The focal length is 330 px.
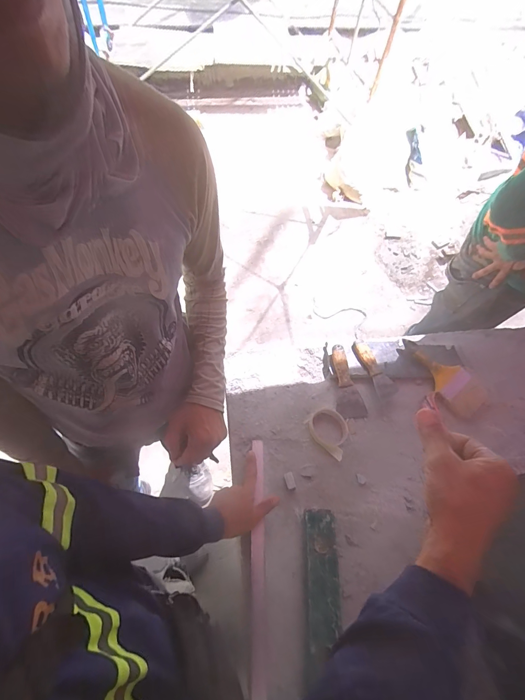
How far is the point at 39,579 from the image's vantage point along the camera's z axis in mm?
246

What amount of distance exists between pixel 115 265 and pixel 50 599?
320mm

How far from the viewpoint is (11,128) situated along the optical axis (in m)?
0.232

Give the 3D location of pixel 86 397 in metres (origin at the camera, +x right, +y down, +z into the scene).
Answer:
(-0.251, 0.070, 0.459)

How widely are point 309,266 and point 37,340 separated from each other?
1.876m

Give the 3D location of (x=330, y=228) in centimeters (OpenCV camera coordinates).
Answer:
(44.5, -78.5, 223.9)

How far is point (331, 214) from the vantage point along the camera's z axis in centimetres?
229.5

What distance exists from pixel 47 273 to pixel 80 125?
0.129 m

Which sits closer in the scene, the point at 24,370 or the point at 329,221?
the point at 24,370

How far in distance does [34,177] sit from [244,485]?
54.8cm

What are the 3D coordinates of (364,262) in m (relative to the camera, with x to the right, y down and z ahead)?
(0.632, -0.528, 2.104)

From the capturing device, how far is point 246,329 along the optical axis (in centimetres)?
181.8

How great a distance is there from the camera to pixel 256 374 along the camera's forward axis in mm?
811

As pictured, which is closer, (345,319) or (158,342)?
(158,342)

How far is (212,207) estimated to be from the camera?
0.462 meters

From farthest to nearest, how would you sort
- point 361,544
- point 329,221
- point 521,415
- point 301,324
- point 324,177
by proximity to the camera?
point 324,177, point 329,221, point 301,324, point 521,415, point 361,544

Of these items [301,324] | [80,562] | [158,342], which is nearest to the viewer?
[80,562]

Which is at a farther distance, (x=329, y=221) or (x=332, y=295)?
(x=329, y=221)

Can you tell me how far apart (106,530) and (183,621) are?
177 millimetres

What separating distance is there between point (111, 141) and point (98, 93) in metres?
0.036

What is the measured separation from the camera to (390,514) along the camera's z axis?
0.657 meters

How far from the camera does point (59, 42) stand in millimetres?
212

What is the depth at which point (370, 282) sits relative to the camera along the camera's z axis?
2.022 m
